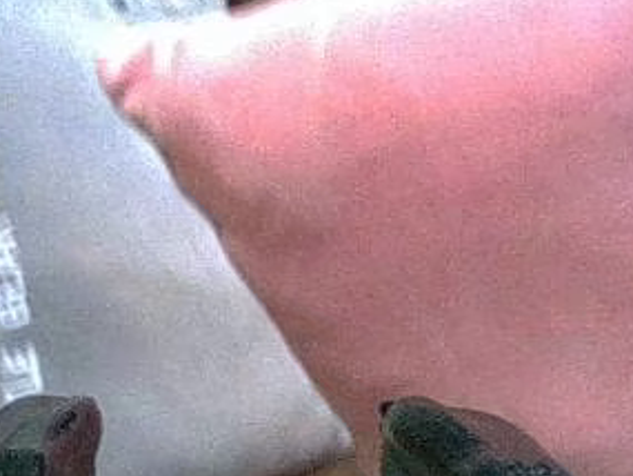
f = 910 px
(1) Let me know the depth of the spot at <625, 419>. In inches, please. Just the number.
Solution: 10.6
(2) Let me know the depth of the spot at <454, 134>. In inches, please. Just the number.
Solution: 10.0
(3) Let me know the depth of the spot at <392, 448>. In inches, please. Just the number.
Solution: 4.0
